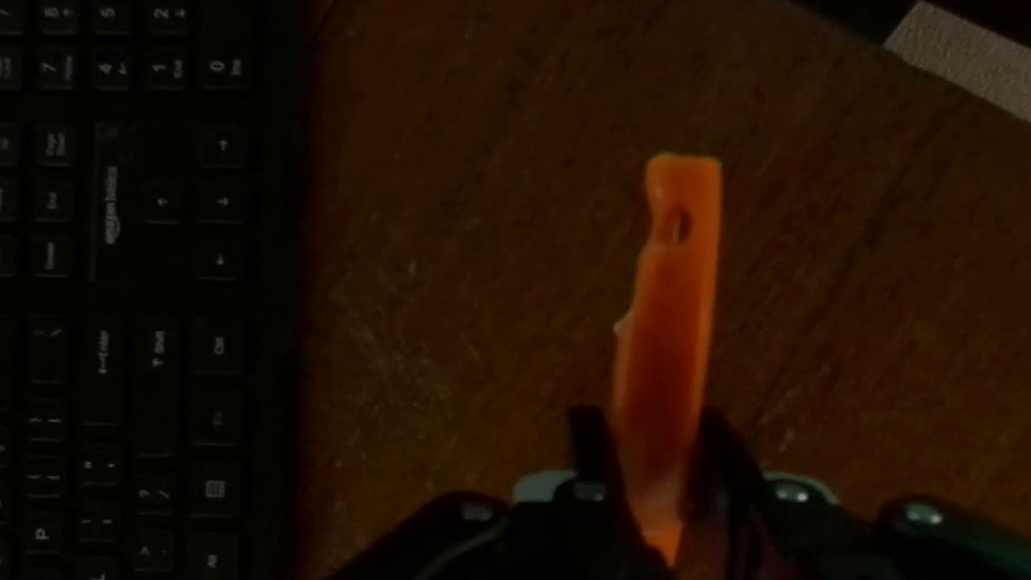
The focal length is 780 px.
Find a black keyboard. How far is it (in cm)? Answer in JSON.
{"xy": [106, 231], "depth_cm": 26.7}
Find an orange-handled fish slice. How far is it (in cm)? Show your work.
Position in the image: (666, 324)
Endpoints: (617, 352), (706, 362)
Size in the image = sqrt((706 - 617)**2 + (362 - 352)**2) = 90 px
True size ~ 1.8 cm
Distance from the camera = focal length * true size / size in the image = 780 * 1.8 / 90 = 15.6 cm
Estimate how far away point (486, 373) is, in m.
0.268
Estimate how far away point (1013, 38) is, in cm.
36.5
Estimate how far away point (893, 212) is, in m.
0.253
